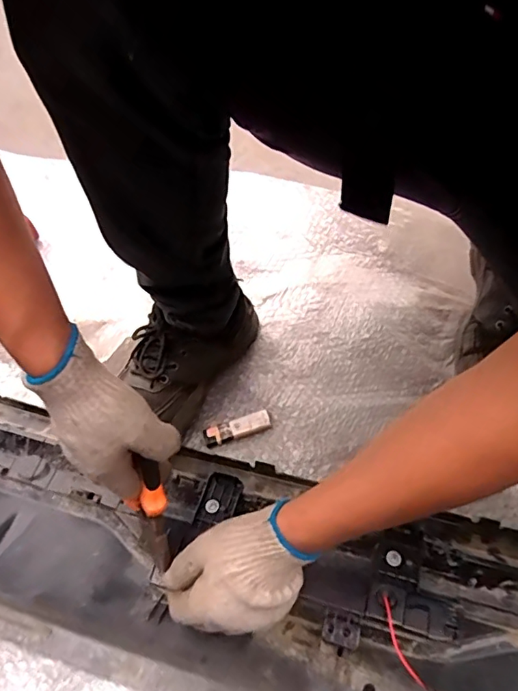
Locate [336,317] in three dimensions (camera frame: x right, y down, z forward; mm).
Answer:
(103, -38, 666)

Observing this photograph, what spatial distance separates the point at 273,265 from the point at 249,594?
1.526ft

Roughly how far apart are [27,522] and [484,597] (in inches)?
18.06

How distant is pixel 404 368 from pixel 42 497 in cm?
44.2

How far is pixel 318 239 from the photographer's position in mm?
751

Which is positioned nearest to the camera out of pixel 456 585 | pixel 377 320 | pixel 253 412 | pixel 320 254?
pixel 456 585

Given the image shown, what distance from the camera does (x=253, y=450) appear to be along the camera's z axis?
0.568 m

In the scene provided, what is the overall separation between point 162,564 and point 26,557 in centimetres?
14.6

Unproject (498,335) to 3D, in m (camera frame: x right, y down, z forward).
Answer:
(0.271, -0.011, 0.566)

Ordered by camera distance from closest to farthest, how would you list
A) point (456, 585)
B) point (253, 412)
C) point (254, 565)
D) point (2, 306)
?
1. point (2, 306)
2. point (254, 565)
3. point (456, 585)
4. point (253, 412)

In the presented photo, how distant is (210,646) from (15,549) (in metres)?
0.218

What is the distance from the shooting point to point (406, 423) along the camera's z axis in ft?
1.154

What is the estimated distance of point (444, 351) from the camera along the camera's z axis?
63.2 cm

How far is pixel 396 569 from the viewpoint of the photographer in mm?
454

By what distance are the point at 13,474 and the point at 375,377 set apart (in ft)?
1.416

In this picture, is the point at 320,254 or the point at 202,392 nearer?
the point at 202,392

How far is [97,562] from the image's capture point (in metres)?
0.495

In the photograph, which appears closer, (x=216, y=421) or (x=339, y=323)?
(x=216, y=421)

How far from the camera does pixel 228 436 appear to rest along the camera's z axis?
57.6cm

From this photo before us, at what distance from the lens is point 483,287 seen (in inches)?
23.82

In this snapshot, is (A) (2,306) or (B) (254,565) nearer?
(A) (2,306)

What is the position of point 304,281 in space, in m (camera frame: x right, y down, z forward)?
(0.066, -0.093, 0.725)

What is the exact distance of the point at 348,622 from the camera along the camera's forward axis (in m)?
0.429
